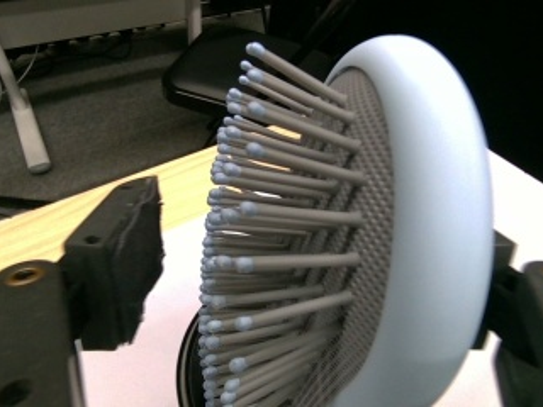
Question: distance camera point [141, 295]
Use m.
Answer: About 0.084 m.

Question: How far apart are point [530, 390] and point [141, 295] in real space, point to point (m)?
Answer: Roughly 0.074 m.

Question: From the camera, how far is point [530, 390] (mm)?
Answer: I'd estimate 55 mm.

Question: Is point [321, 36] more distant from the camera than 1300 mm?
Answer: No.

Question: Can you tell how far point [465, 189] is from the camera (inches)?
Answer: Close to 2.2 in.

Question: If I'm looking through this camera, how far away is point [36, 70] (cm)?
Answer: Roughly 156.4 cm from the viewpoint.

